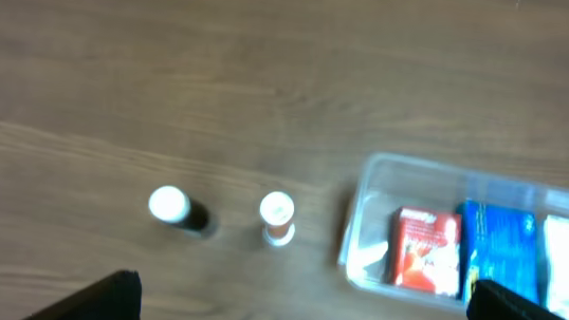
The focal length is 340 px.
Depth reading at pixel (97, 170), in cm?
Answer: Pixel (97, 170) sits about 44.2 centimeters away.
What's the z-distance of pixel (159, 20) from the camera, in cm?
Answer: It's 51.8 centimeters away.
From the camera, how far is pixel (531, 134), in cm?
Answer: Pixel (531, 134) sits about 45.1 centimeters away.
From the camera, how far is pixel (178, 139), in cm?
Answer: 45.5 centimeters or so.
